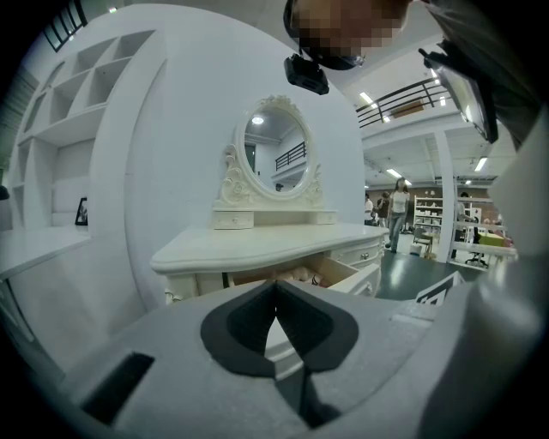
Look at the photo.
Question: Estimate the camera's range to pixel 201,232. I need it in cm. No need to be exact.
Answer: 44

Question: Along the viewing direction, how far away is pixel 275,285, in cm? No need to be exact.
Answer: 10

Question: Pixel 275,285 and pixel 264,161: distance, in cm? No need to be exact.
Answer: 74

Question: I'm checking: pixel 264,161 further than 30 cm from the camera? Yes or no?
Answer: yes

Question: In this picture, how far from the camera is pixel 381,240, in cm? No need to be exact.
Answer: 52

Question: Tell me the distance between pixel 268,210 and pixel 196,165. I need it in cm. No need to be exact.
Answer: 42

